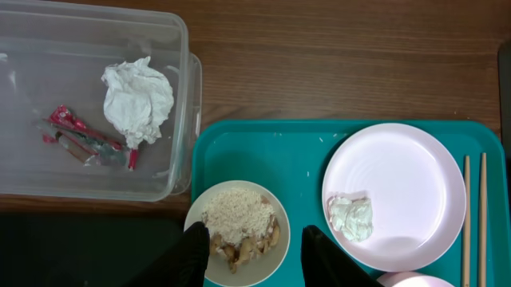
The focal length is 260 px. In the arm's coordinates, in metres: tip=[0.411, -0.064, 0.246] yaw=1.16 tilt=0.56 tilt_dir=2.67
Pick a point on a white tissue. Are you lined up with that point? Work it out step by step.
White tissue: pixel (139, 100)
Where the gripper would land: (248, 189)
Offset right in the picture ~ -0.132 m
Offset up in the picture ~ 0.105 m
Picture right, in the arm's axes = (cos(yaw), sin(yaw)) = (cos(1.16), sin(1.16)) = (0.399, 0.917)
Picture up, in the arm's axes = (-sin(yaw), cos(yaw)) = (-0.917, 0.399)
Move = offset right * picture right + offset up * picture up = -0.132 * (0.399, 0.917) + 0.105 * (-0.917, 0.399) = (-0.149, -0.079) m
Target = tip + move = (0.411, -0.064) + (-0.149, -0.079) = (0.262, -0.143) m
Distance to move = sqrt((-0.149)**2 + (-0.079)**2) = 0.169 m
Lined up (within 0.02 m)? 0.169 >= 0.02, so no
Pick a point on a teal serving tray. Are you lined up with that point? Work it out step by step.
Teal serving tray: pixel (274, 154)
Where the gripper would land: (248, 189)
Offset right in the picture ~ 0.033 m
Offset up in the picture ~ 0.046 m
Picture right, in the arm's axes = (cos(yaw), sin(yaw)) = (cos(1.16), sin(1.16)) = (0.399, 0.917)
Picture up, in the arm's axes = (-sin(yaw), cos(yaw)) = (-0.917, 0.399)
Move = offset right * picture right + offset up * picture up = 0.033 * (0.399, 0.917) + 0.046 * (-0.917, 0.399) = (-0.029, 0.049) m
Target = tip + move = (0.411, -0.064) + (-0.029, 0.049) = (0.382, -0.015) m
Distance to move = sqrt((-0.029)**2 + 0.049**2) = 0.057 m
Lined up (within 0.02 m)? 0.057 >= 0.02, so no
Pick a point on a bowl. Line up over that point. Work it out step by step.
Bowl: pixel (252, 273)
Where the gripper would land: (248, 189)
Offset right in the picture ~ 0.006 m
Offset up in the picture ~ -0.096 m
Picture right, in the arm's axes = (cos(yaw), sin(yaw)) = (cos(1.16), sin(1.16)) = (0.399, 0.917)
Picture up, in the arm's axes = (-sin(yaw), cos(yaw)) = (-0.917, 0.399)
Move = offset right * picture right + offset up * picture up = 0.006 * (0.399, 0.917) + (-0.096) * (-0.917, 0.399) = (0.090, -0.033) m
Target = tip + move = (0.411, -0.064) + (0.090, -0.033) = (0.501, -0.097) m
Distance to move = sqrt(0.090**2 + (-0.033)**2) = 0.096 m
Lined up already (within 0.02 m)? 0.096 >= 0.02, so no
